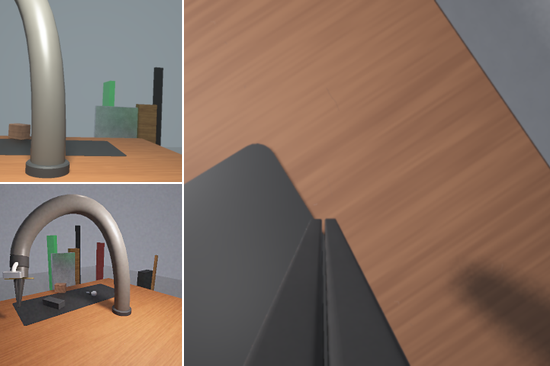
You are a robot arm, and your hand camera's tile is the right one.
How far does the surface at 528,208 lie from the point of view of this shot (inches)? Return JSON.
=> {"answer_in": 7.6}
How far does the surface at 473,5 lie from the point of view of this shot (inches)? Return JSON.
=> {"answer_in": 43.5}
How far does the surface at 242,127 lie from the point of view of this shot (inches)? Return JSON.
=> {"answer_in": 6.9}
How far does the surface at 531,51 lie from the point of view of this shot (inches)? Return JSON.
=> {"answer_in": 44.1}
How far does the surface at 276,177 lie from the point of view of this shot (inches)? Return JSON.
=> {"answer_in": 6.9}
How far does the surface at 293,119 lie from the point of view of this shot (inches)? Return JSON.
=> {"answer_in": 7.0}
